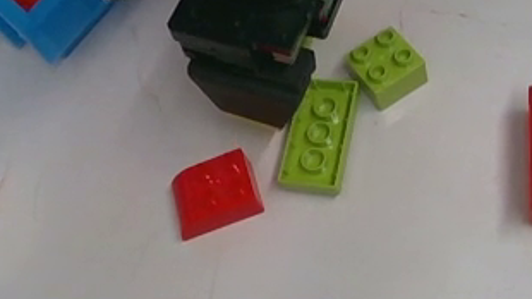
If this photo were cut into a left photo and a right photo, which one, right or left, would the small green lego at <388, 66> mostly fit into? -> right
If this photo were rotated 90 degrees counterclockwise, would the red sloped lego at <218, 191> be below or above the small green lego at <388, 66>? -> below
A bar sliding in from the left side of the image would reach which one last, the red sloped lego at <218, 191> or the flat green lego at <318, 134>? -> the flat green lego
